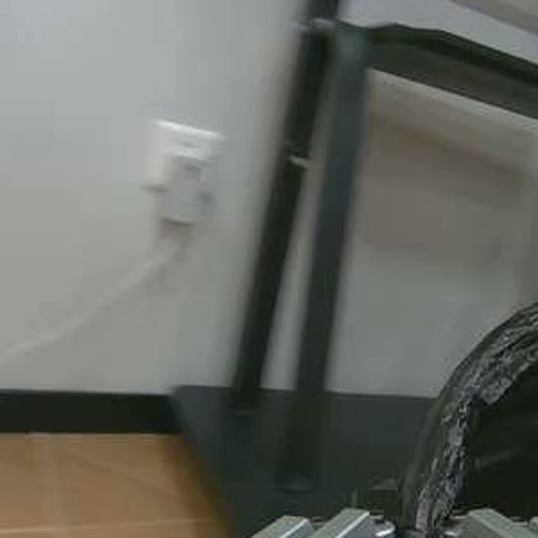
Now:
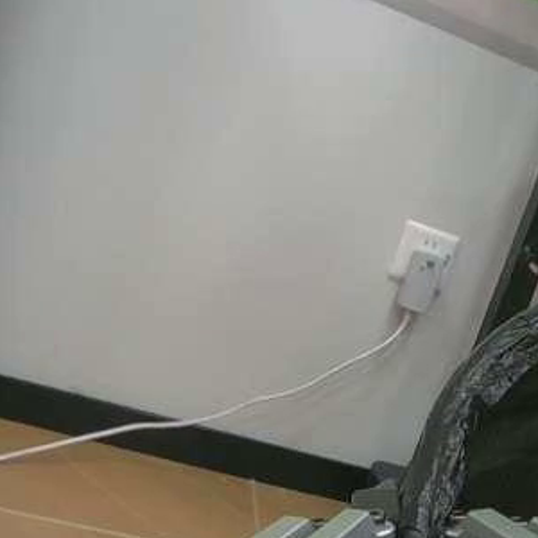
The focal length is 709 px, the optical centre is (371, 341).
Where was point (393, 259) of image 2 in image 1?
[148, 167]
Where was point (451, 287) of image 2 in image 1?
[218, 191]
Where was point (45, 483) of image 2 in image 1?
out of view
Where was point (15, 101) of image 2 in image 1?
out of view
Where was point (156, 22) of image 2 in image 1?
out of view
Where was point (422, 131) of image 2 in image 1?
[152, 14]
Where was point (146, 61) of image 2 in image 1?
out of view
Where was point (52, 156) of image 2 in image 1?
out of view
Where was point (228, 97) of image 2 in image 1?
out of view
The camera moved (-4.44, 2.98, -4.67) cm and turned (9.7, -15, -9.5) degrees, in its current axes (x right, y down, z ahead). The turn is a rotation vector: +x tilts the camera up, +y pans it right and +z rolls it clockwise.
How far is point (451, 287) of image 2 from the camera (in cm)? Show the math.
In image 1: (218, 191)
Lens distortion: small
Without the rotation = (218, 191) rotated by (-9.7, 15, 9.5) degrees = (423, 308)
Parallax in x = 423 − 451 = -28 px
Pixels from centre = 423 − 371 = 52 px
Depth = (focal length × move right − pixels from centre × move ahead) ÷ parallax = (709 × (-4.44) − 52 × (-4.67)) ÷ (-28) = (-3147.96 − (-242.84)) ÷ (-28) = -2905.12 ÷ (-28) = 103.8 cm
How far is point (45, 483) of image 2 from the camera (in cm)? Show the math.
In image 1: out of view, so can't triangulate
Estimated depth ≈ 83.6 cm
